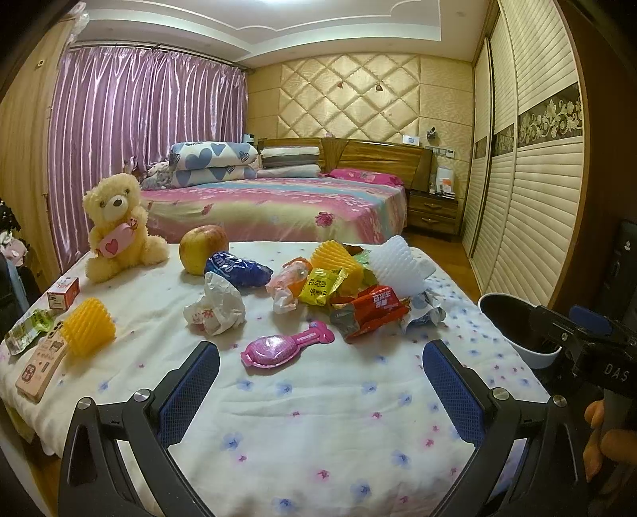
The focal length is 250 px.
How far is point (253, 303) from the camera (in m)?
0.326
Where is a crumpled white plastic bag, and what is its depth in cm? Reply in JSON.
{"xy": [217, 306], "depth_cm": 24.9}
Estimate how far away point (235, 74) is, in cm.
237.1
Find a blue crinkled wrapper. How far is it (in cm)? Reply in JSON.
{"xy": [239, 271], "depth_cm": 34.2}
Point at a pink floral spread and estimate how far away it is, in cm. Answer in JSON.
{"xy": [279, 202], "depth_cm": 90.0}
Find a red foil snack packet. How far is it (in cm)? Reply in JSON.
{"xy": [372, 308], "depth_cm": 25.9}
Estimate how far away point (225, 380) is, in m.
0.204
